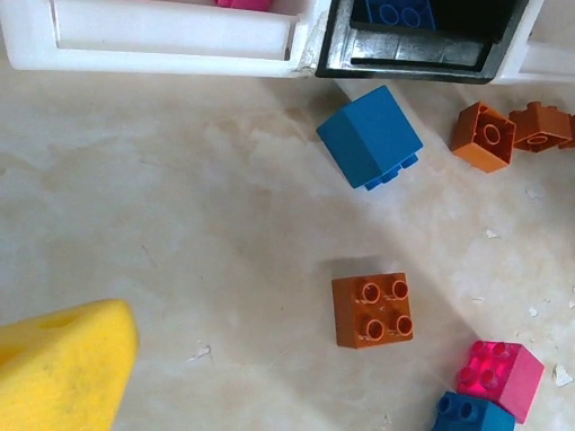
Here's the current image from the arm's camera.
### In a Cartesian frame with y pointing up over the image, would subtracting the y of the blue brick located at <372, 142> from the y of the orange-brown lego located at <372, 307> give a positive or negative number?
Negative.

### A caption banner slides in from one edge of the photo. From which edge, top or bottom, must it come to cover the blue brick located at <372, 142> before the orange-brown lego located at <372, 307>?
Top.

